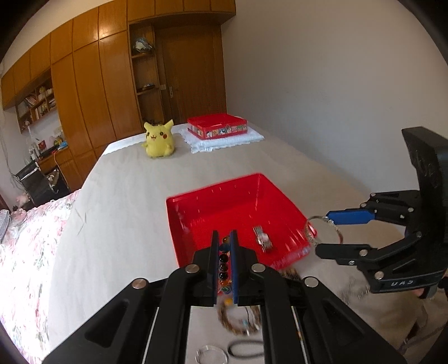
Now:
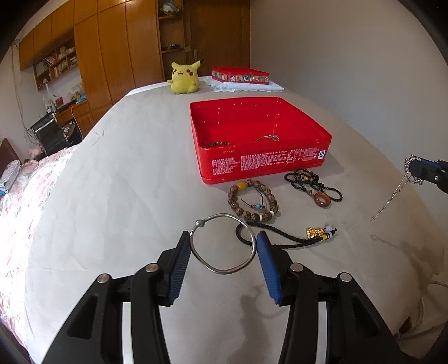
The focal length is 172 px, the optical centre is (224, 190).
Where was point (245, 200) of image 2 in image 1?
[233, 316]
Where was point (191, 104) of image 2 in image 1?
[167, 200]
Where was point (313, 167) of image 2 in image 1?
[298, 261]
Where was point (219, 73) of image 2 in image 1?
[195, 127]
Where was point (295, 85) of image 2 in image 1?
[273, 117]
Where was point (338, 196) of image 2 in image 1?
hidden
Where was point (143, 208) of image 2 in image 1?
hidden
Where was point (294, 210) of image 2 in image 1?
hidden
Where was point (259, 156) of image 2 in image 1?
hidden
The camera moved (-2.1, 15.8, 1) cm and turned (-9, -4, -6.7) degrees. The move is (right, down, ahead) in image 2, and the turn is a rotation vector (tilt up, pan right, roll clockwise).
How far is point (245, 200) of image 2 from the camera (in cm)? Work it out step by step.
In image 1: (233, 316)
Lens distortion: too large to triangulate
Depth ≈ 24.9 cm
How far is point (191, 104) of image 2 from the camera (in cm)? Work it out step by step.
In image 1: (167, 200)
Lens distortion: too large to triangulate
Depth ≈ 37.3 cm
